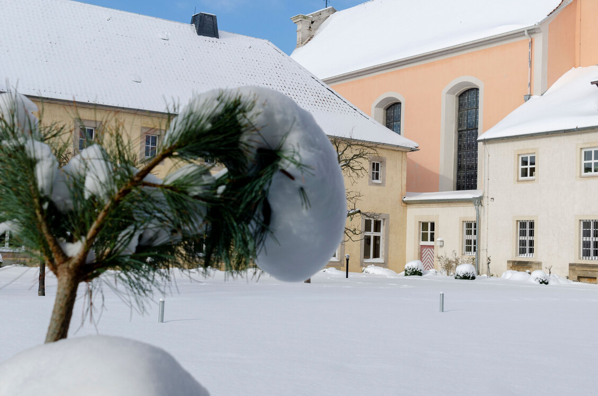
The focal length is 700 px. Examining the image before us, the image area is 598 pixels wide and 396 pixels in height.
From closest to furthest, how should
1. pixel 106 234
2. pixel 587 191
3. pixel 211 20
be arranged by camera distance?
pixel 106 234 → pixel 587 191 → pixel 211 20

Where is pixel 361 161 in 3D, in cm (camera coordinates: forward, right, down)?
(2772, 251, -145)

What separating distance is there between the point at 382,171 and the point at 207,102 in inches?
1060

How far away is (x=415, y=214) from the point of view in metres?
28.8

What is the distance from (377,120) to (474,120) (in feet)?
18.3

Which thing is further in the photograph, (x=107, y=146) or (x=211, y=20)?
(x=211, y=20)

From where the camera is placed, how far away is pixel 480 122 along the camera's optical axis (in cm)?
2980

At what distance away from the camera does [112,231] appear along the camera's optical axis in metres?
1.83

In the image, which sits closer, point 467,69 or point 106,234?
point 106,234

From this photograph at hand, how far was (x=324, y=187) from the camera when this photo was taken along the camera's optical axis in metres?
1.95

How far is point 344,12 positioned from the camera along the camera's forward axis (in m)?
42.5

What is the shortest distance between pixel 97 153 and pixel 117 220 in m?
0.20

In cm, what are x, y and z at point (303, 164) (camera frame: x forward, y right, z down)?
(188, 1, -9)

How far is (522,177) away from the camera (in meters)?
25.9

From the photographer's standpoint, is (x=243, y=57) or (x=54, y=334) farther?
(x=243, y=57)

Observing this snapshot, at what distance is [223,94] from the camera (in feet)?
6.22

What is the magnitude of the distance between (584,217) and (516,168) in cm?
325

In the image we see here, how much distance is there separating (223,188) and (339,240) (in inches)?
16.2

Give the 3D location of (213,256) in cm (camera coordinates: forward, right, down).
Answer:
(203, -25, 17)

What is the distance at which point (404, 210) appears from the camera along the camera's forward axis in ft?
96.1

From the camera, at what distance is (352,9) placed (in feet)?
137

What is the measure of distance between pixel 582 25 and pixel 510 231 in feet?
31.5

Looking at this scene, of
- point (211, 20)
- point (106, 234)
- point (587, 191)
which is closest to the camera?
point (106, 234)
